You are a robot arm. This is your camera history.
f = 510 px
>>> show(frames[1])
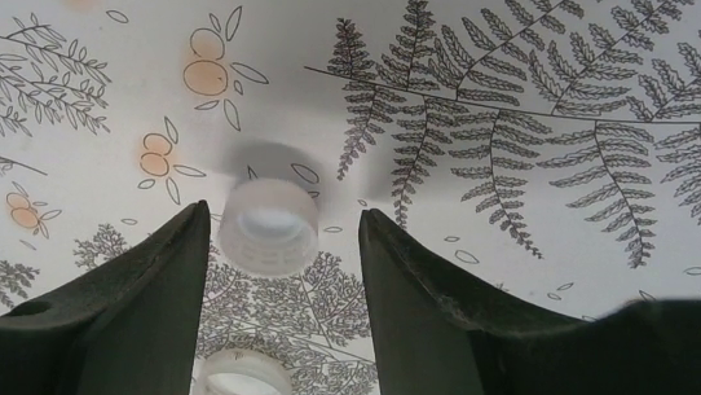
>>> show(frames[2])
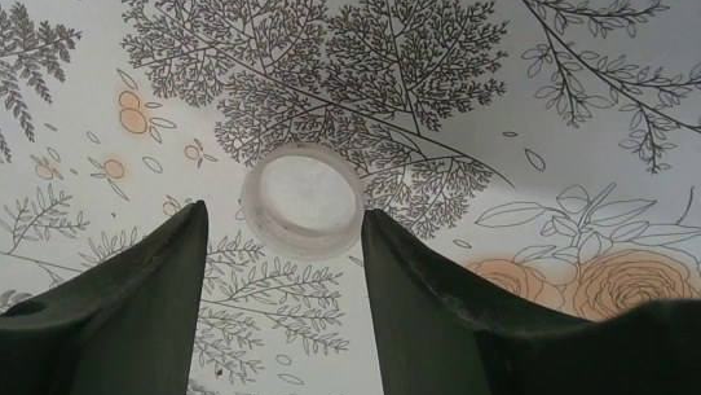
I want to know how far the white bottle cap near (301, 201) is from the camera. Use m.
Roughly 0.177 metres.
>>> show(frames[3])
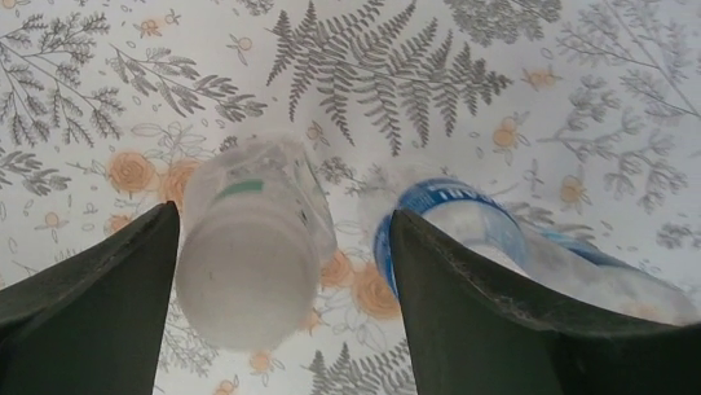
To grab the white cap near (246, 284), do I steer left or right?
Left.
